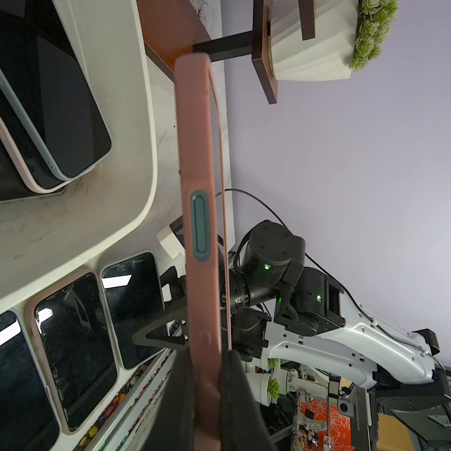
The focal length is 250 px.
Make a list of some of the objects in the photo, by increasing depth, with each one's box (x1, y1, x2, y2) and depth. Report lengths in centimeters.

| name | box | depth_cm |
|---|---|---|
| green artificial plant | [349, 0, 398, 71] | 32.5 |
| white plant pot | [270, 0, 358, 81] | 37.8 |
| brown wooden stand | [137, 0, 315, 104] | 41.4 |

